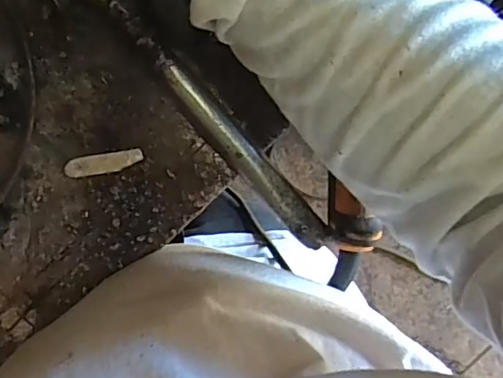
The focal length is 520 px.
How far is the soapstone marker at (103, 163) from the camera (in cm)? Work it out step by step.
Opposite edges: (63, 170), (143, 157)
Actual span across the view ~ 5.2 cm
Span in pixels = sqrt((143 - 63)**2 + (170 - 157)**2) = 81 px
Depth = focal length * actual span / span in pixels = 520 * 5.2 / 81 = 33.4 cm
